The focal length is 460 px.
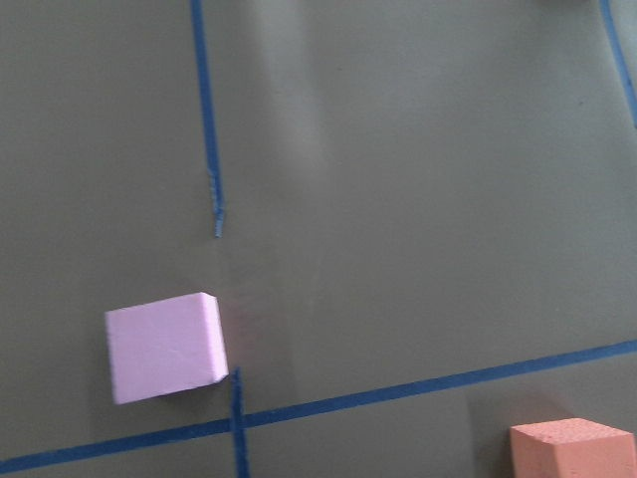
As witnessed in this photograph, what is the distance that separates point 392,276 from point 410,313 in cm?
3.3

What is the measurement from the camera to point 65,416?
339 millimetres

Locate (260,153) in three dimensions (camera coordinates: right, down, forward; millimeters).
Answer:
(-50, -75, 395)

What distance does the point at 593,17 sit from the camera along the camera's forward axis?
457mm

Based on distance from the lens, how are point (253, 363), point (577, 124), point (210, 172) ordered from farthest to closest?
point (577, 124), point (210, 172), point (253, 363)

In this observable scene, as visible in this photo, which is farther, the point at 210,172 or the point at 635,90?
the point at 635,90

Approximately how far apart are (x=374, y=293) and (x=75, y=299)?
0.235m

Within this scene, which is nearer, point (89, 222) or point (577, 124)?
point (89, 222)

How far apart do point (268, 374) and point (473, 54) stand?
344 millimetres

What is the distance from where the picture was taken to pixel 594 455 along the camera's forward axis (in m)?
0.316

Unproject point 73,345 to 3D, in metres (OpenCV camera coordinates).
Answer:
(-0.186, 0.078, 0.350)

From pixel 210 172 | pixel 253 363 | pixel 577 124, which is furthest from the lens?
pixel 577 124

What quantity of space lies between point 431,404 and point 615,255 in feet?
0.696

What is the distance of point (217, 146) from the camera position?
393 millimetres

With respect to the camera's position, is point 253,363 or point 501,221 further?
point 501,221

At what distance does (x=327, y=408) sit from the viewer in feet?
1.175

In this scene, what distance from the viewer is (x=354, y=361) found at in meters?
0.368

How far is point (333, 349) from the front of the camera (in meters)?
0.368

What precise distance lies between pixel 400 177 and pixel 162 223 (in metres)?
0.204

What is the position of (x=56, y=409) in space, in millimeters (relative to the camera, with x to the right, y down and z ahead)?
(-193, 124, 339)

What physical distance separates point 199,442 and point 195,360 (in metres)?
0.085

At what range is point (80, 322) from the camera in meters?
0.353

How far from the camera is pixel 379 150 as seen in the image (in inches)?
16.00
